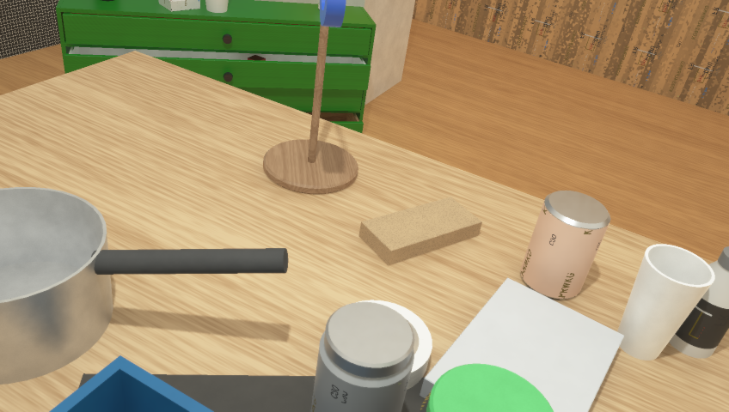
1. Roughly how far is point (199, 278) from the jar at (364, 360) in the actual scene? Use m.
about 0.293 m
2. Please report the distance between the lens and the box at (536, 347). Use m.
about 0.623 m
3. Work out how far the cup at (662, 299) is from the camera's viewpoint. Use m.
about 0.617 m
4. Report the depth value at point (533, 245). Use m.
about 0.725 m
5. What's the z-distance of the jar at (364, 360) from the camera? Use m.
about 0.454 m
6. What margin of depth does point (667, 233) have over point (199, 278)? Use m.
about 1.361 m
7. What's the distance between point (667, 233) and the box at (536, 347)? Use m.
about 1.640 m
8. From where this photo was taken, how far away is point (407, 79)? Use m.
about 2.858 m
